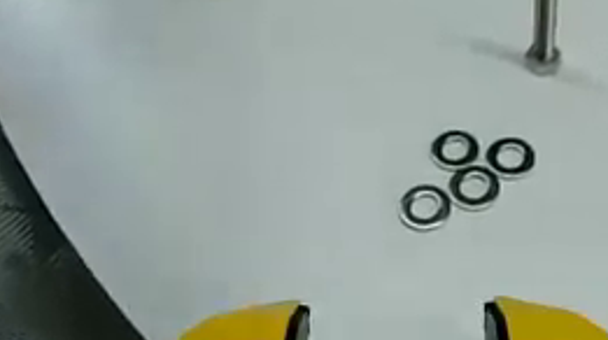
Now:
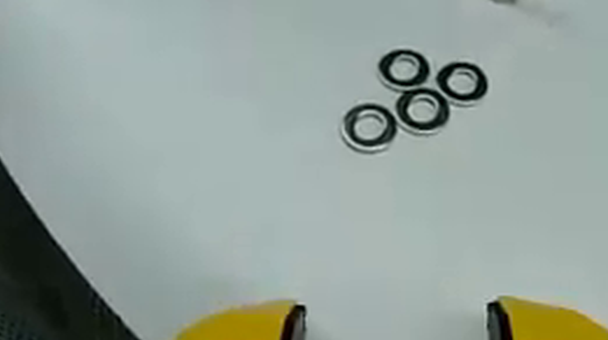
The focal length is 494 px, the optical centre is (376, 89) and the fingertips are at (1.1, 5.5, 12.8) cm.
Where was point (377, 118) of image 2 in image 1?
[432, 197]
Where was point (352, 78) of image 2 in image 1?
[404, 161]
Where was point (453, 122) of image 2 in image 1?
[504, 195]
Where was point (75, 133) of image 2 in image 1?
[141, 218]
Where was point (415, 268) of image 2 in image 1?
[471, 332]
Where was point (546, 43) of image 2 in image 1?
[591, 109]
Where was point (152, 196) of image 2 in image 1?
[218, 276]
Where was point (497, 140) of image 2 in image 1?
[548, 208]
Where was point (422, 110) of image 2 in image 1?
[474, 187]
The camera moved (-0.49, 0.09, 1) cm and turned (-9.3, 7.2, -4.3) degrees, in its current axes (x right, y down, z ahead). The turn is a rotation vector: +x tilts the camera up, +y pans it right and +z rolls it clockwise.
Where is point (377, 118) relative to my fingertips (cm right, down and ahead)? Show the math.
Same point in image 1: (432, 197)
Lens distortion: too large to triangulate
Depth by eye ≈ 18.0 cm
Right of the camera = (x − centre x) × depth / focal length = (377 − 376) × 18.0 / 494 = 0.0 cm
Down from the camera = (y − centre y) × depth / focal length = (118 − 89) × 18.0 / 494 = 1.1 cm
Offset = (right, down, depth) − fingertips = (0.0, 1.1, 18.0) − (1.1, 5.5, 12.8) = (-1.1, -4.4, 5.2) cm
Between the fingers? no
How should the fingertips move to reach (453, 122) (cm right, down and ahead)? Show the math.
Same point in image 1: (504, 195)
Lens distortion: too large to triangulate
Depth by eye ≈ 17.8 cm
Right of the camera = (x − centre x) × depth / focal length = (453 − 376) × 17.8 / 494 = 2.8 cm
Down from the camera = (y − centre y) × depth / focal length = (122 − 89) × 17.8 / 494 = 1.2 cm
Offset = (right, down, depth) − fingertips = (2.8, 1.2, 17.8) − (1.1, 5.5, 12.8) = (1.7, -4.3, 5.0) cm
Between the fingers? no
